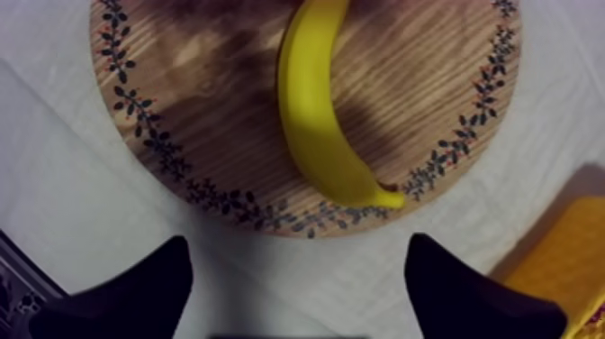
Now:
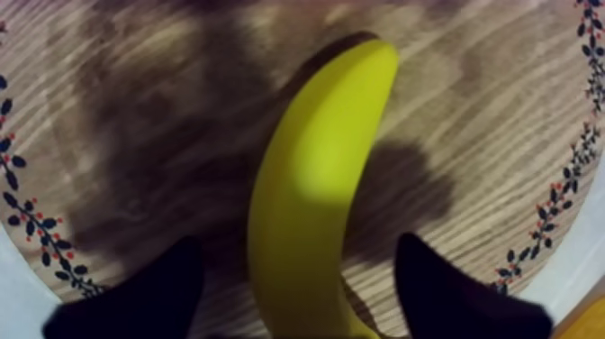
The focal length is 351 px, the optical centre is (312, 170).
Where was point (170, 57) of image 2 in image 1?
out of view
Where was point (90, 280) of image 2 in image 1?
[170, 143]
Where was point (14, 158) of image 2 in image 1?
[127, 62]
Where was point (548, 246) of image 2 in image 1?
[494, 116]
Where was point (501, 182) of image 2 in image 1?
[439, 64]
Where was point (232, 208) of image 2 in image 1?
[267, 82]
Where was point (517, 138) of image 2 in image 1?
[444, 35]
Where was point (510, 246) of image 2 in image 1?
[459, 112]
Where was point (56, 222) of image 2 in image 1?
[152, 101]
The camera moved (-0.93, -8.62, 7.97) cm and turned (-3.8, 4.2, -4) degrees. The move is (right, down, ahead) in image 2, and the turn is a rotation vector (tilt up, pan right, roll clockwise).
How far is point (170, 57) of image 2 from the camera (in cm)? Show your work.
Match in image 1: out of view, so can't triangulate
Estimated depth ≈ 10.7 cm
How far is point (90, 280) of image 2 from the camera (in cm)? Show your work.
Match in image 1: (170, 143)
Lens distortion: too large to triangulate
Estimated depth ≈ 12.5 cm
